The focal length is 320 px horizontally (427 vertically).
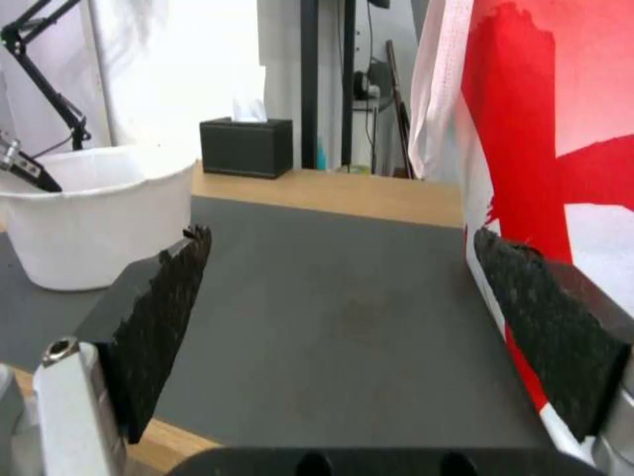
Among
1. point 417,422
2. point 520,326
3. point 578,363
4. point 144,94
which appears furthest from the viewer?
point 144,94

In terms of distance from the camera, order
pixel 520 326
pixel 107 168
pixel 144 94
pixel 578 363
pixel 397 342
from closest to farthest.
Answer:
pixel 578 363, pixel 520 326, pixel 397 342, pixel 107 168, pixel 144 94

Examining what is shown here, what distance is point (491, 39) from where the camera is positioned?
215 millimetres

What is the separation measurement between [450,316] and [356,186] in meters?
0.416

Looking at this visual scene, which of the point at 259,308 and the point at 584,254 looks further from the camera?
the point at 259,308

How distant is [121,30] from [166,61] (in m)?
0.166

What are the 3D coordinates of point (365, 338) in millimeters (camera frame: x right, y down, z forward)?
(43, 73, 306)

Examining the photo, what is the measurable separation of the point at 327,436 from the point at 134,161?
469mm

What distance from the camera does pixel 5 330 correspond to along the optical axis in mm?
317

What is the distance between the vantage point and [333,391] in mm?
257

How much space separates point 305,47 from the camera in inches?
36.16

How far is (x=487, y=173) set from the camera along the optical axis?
24.1cm

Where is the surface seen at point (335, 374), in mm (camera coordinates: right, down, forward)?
(13, 87, 271)

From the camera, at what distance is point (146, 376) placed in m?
0.084

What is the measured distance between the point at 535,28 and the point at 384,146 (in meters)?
2.462

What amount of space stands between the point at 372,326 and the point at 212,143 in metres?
0.610

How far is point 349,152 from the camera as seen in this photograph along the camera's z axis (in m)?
1.536

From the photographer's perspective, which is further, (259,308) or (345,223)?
(345,223)

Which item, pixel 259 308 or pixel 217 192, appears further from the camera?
pixel 217 192

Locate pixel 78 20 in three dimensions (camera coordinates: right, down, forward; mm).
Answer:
(-702, -470, 924)

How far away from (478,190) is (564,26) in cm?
10.1

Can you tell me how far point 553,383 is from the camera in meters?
0.089

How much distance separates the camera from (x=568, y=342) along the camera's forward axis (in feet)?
0.275
